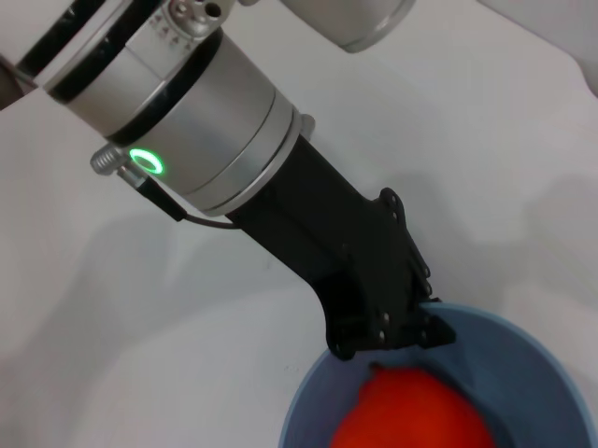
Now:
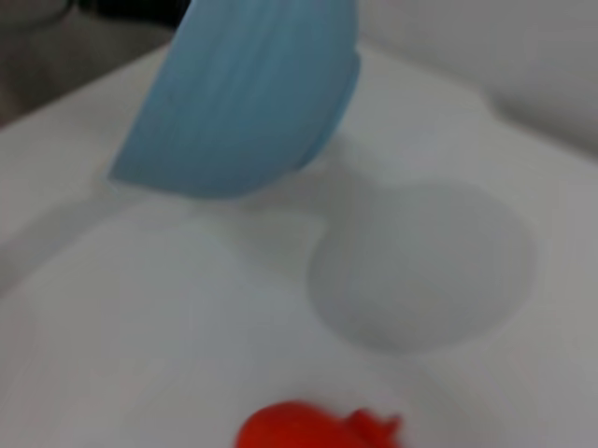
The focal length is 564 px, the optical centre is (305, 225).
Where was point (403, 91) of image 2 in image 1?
[459, 76]
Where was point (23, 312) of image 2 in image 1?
[95, 320]
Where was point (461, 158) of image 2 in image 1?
[524, 162]
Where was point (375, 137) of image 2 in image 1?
[431, 133]
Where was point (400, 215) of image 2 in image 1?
[462, 228]
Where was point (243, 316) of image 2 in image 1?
[310, 336]
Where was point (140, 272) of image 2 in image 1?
[204, 281]
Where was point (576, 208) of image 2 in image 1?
out of view
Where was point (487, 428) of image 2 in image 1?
out of view
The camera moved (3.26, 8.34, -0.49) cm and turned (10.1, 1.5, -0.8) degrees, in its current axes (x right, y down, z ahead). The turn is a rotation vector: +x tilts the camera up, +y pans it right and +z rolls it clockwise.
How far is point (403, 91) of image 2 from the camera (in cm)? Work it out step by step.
Same point in image 1: (459, 76)
Lens distortion: small
Without the rotation = (459, 76) rotated by (-10.1, -1.5, 0.8) degrees = (440, 181)
Parallax in y = 181 - 91 = 90 px
Pixels from centre = 181 - 225 = -44 px
Depth = (focal length * move down - pixels from centre * move ahead) / parallax = (564 * 8.34 - (-44) * (-0.49)) / 90 = (4703.76 - 21.56) / 90 = 4682.2 / 90 = 52.0 cm
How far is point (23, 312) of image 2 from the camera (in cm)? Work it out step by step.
Same point in image 1: (95, 320)
Lens distortion: small
Without the rotation = (95, 320) rotated by (-10.1, -1.5, 0.8) degrees = (66, 425)
Parallax in y = 425 - 312 = 113 px
Pixels from centre = 425 - 225 = 200 px
Depth = (focal length * move down - pixels from centre * move ahead) / parallax = (564 * 8.34 - 200 * (-0.49)) / 113 = (4703.76 - (-98)) / 113 = 4801.76 / 113 = 42.5 cm
